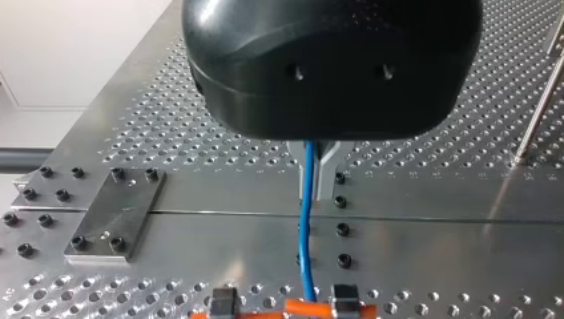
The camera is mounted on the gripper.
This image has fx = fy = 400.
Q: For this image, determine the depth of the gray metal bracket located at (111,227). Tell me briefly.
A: It's 321 mm away.
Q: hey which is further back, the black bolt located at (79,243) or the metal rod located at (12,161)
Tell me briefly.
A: The metal rod sits farther back.
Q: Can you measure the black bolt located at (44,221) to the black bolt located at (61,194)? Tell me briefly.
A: That's roughly 30 mm.
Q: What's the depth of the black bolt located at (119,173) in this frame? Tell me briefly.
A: Close to 362 mm.
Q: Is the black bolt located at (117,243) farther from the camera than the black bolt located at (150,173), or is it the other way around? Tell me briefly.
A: The black bolt located at (150,173) is the more distant one.
